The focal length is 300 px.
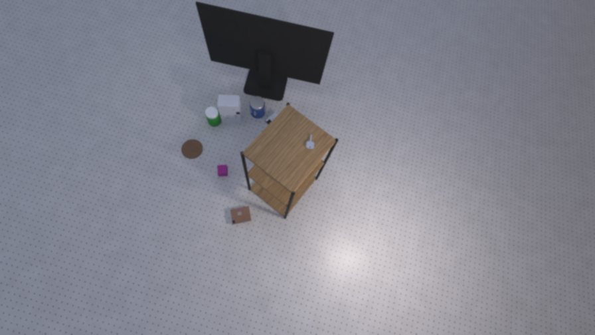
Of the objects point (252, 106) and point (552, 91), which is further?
point (552, 91)

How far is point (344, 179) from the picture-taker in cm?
151.8

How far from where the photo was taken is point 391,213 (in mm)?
1483

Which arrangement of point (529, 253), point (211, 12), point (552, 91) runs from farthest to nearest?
point (552, 91), point (529, 253), point (211, 12)

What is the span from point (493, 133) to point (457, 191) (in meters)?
0.44

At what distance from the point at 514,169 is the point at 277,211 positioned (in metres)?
1.30

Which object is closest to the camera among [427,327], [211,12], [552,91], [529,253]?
[211,12]

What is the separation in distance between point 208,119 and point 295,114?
57.9 centimetres

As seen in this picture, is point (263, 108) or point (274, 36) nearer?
point (274, 36)

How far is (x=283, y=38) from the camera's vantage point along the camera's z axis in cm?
130.4

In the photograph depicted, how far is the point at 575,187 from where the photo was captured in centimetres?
163.1

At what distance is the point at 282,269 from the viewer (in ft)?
4.42

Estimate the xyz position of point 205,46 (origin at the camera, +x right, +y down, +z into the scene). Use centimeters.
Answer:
(-52.1, -68.3, 170.2)

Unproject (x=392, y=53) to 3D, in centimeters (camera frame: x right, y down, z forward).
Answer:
(57.6, -68.8, 181.5)

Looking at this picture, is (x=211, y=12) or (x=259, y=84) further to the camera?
(x=259, y=84)

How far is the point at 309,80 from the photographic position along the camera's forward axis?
60.79 inches

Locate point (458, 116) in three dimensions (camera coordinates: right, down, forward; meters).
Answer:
(0.917, -0.289, 1.710)

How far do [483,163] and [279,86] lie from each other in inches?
46.65

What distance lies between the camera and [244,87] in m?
1.63

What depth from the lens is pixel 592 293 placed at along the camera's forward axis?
1.45 meters

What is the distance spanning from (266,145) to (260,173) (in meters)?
0.23

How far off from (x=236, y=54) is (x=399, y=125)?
0.93m

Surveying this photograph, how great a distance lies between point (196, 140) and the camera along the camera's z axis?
150.7cm
